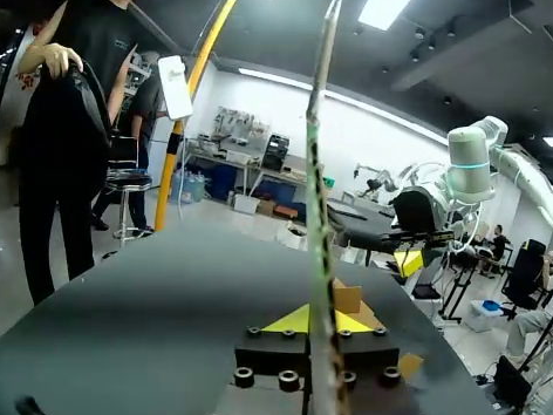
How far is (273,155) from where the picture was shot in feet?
14.198

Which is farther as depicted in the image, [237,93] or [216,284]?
[237,93]

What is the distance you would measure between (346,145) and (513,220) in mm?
4836

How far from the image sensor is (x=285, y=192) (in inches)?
175.86

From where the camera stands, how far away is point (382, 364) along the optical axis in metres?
0.065

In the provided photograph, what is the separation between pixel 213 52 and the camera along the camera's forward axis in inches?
161.14

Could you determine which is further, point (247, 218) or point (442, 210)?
point (247, 218)

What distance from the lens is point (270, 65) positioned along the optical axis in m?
4.168

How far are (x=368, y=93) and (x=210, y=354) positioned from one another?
4.876 m

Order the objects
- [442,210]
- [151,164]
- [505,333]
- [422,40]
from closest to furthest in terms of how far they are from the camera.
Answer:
1. [442,210]
2. [505,333]
3. [422,40]
4. [151,164]

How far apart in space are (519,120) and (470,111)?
1138 millimetres

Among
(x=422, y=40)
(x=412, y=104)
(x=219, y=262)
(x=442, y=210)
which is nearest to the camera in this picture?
(x=442, y=210)

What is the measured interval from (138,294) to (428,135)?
5.610m

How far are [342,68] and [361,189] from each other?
243.0 cm

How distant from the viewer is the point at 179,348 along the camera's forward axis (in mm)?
254

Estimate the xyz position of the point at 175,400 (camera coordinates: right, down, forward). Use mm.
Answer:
(-113, 189, 178)

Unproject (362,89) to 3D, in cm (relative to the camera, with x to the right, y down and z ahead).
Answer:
(155.0, -227.1, 412.4)

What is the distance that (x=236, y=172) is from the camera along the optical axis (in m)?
4.374

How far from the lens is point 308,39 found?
3528 mm

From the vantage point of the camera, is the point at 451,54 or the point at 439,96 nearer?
the point at 451,54

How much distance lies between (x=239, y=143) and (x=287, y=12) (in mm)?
2610

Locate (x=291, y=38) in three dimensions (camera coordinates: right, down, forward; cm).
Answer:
(12.5, -296.5, 360.6)

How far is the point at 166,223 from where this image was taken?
2.671 metres
